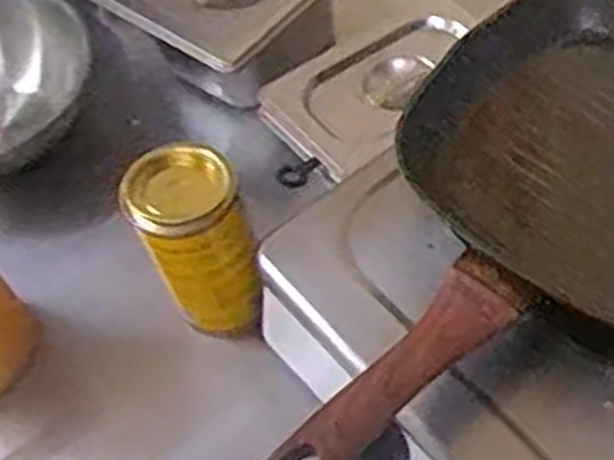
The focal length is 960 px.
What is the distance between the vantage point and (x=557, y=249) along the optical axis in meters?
0.56

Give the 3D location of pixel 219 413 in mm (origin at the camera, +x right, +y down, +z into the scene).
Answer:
(-61, 135, 736)

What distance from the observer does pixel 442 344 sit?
0.51 m

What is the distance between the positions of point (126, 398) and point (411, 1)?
1.531 ft

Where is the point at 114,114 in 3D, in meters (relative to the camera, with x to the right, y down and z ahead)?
(-0.158, -0.099, 0.868)

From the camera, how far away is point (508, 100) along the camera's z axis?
0.60 meters

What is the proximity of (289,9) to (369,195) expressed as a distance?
23.4cm

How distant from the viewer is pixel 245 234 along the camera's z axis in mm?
658

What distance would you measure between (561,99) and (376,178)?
0.14 m

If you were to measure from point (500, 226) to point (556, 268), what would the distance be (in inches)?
1.66

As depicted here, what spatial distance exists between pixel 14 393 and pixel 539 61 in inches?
17.46

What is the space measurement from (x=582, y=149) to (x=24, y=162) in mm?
494

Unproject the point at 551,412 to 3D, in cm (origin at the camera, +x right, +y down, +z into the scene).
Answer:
(13.9, 10.5, 53.4)

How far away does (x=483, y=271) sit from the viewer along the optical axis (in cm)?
53.0

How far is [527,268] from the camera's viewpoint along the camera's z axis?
1.840ft

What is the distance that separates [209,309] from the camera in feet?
2.35

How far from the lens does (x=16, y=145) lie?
2.765 ft

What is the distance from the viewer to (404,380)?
1.630 feet
